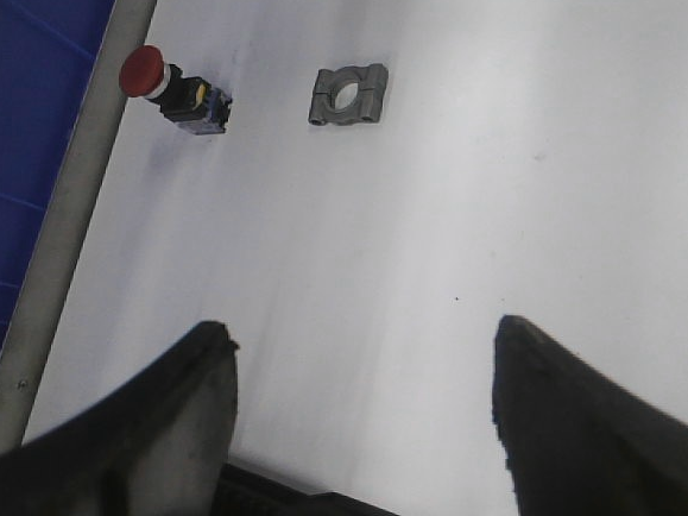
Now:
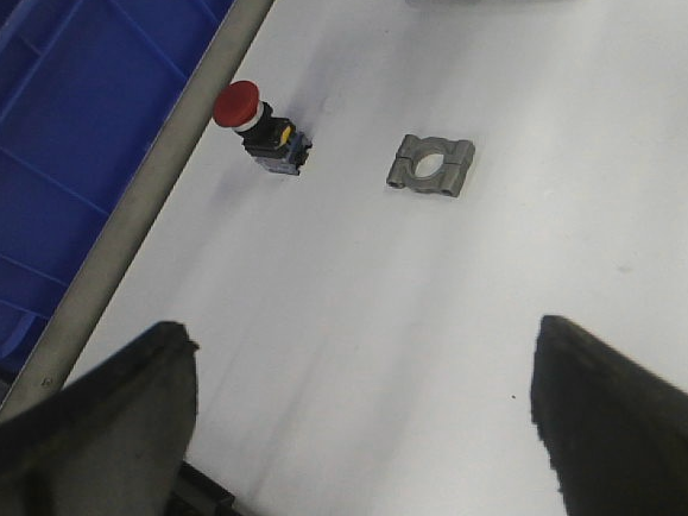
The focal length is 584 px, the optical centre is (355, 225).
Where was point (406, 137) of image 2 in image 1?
[320, 72]
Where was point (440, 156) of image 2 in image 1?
[355, 84]
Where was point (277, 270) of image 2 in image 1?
[221, 230]
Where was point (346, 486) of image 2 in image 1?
[319, 416]
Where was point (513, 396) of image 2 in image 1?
[457, 298]
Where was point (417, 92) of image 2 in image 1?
[324, 24]
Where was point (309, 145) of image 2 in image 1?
[229, 100]
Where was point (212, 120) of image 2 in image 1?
[126, 94]
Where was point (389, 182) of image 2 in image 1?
[311, 121]
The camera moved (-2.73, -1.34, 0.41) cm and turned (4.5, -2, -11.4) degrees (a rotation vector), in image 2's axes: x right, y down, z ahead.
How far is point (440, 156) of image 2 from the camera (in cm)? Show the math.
Same point in image 1: (355, 84)
Lens distortion: small
Corrected for the turn = (355, 84) rotated by (-4.5, 2, 11.4) degrees = (398, 136)
Parallax in x = 398 - 440 = -42 px
Pixels from centre = 398 - 355 = 43 px
Depth = (focal length * move right - pixels from centre * move ahead) / parallax = (584 * (-2.73) - 43 * 0.41) / (-42) = (-1594.32 - 17.63) / (-42) = -1611.95 / (-42) = 38.4 cm
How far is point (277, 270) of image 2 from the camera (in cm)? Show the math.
Same point in image 1: (221, 230)
Lens distortion: small
Corrected for the turn = (221, 230) rotated by (-4.5, 2, 11.4) degrees = (239, 251)
Parallax in x = 239 - 277 = -38 px
Pixels from centre = 239 - 355 = -116 px
Depth = (focal length * move right - pixels from centre * move ahead) / parallax = (584 * (-2.73) - (-116) * 0.41) / (-38) = (-1594.32 - (-47.56)) / (-38) = -1546.76 / (-38) = 40.7 cm
